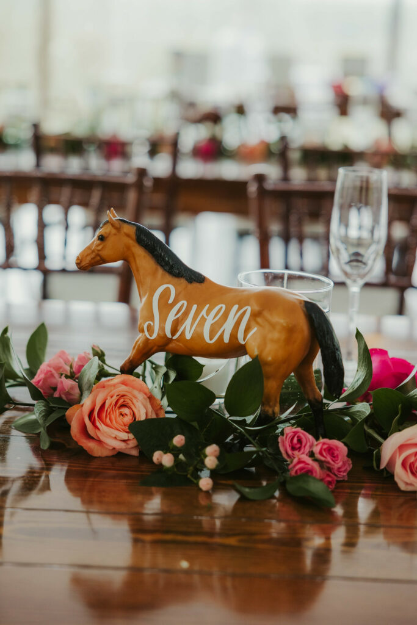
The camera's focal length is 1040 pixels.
How wide do my fingers need to spread to hold the blush pink rose @ column 112, row 415?
A: 32.5cm
B: 8.2cm
C: 16.3cm
Answer:
B: 8.2cm
How wide do my fingers need to spread to hold the horse mane @ column 162, row 254?
A: 1.7cm
B: 3.5cm
Answer:
A: 1.7cm
How wide do my fingers need to spread to hold the champagne flute @ column 358, row 234?
A: 6.4cm
B: 2.6cm
C: 1.6cm
D: 4.1cm
Answer:
A: 6.4cm
Bigger in real life: the horse mane @ column 162, row 254 or the champagne flute @ column 358, row 234?
A: the champagne flute
B: the horse mane
Answer:
A: the champagne flute
